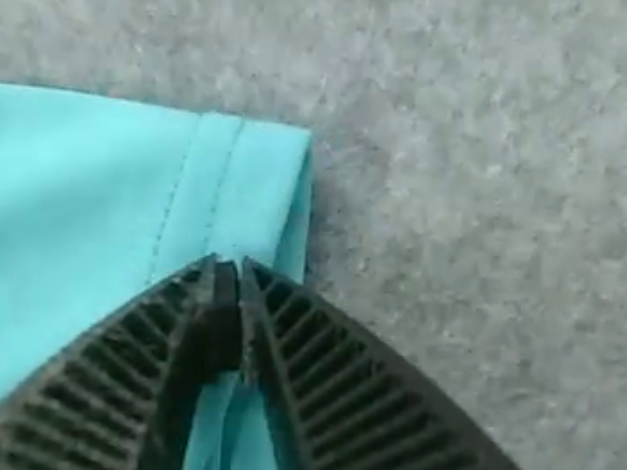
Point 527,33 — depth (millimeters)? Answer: 150
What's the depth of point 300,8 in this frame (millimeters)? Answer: 148
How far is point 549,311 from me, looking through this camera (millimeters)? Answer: 151
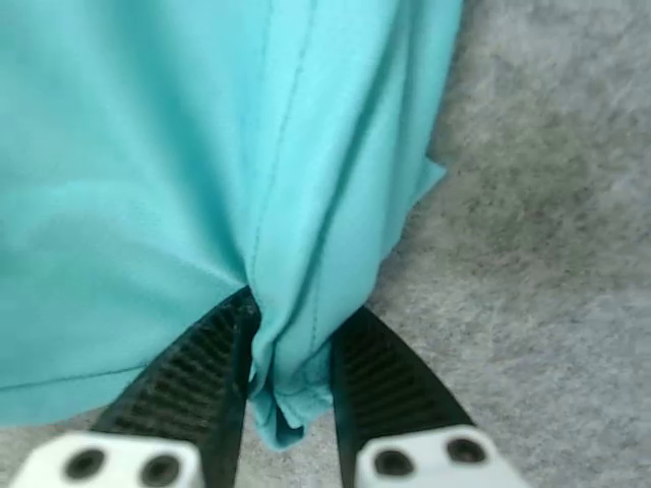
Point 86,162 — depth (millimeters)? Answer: 115
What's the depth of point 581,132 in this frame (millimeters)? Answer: 99
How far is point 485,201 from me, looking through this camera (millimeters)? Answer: 108
